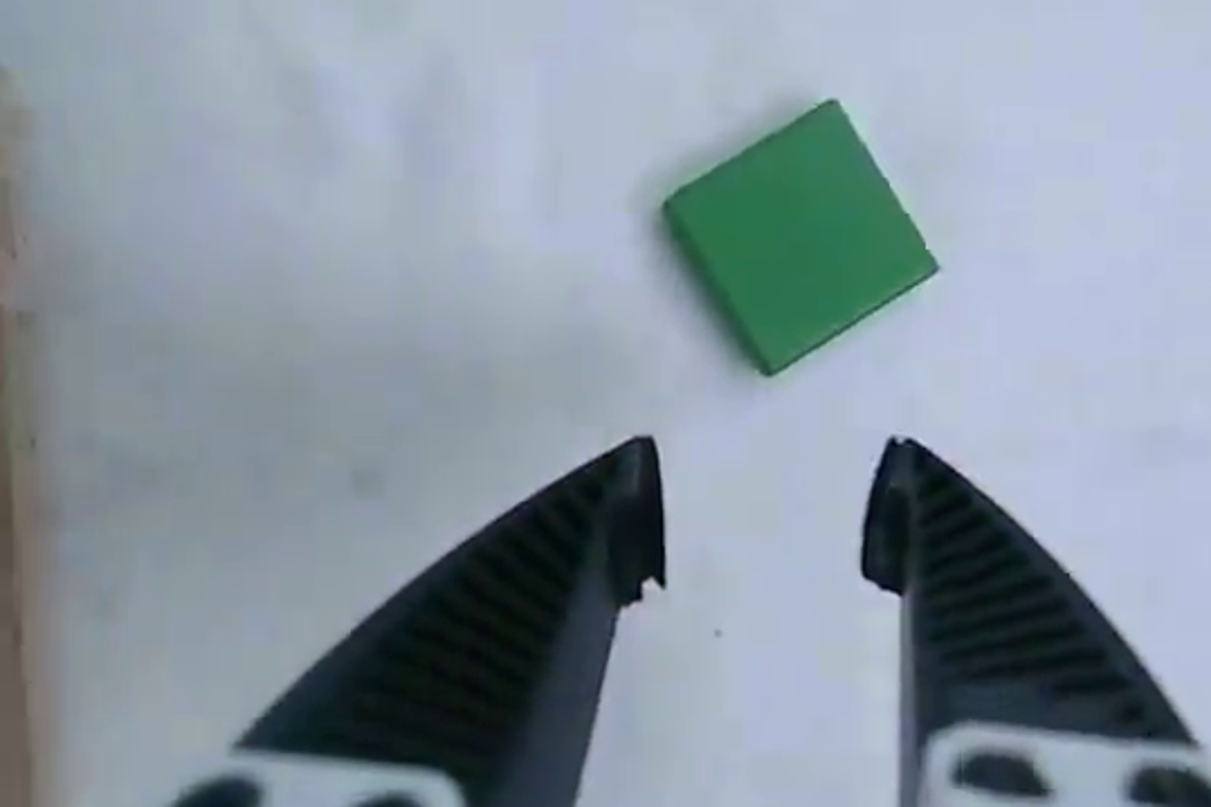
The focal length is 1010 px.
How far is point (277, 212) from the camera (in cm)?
17.2
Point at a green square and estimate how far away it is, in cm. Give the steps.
Location: (800, 237)
Opposite edges: (708, 293), (886, 180)
Size in the image = √((886 − 708)² + (293 − 180)²) = 211 px
Actual size ≈ 3.6 cm
Depth = focal length × actual size ÷ size in the image = 1010 × 3.6 ÷ 211 = 17.2 cm
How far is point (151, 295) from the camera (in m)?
0.170
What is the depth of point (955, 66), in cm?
18.5
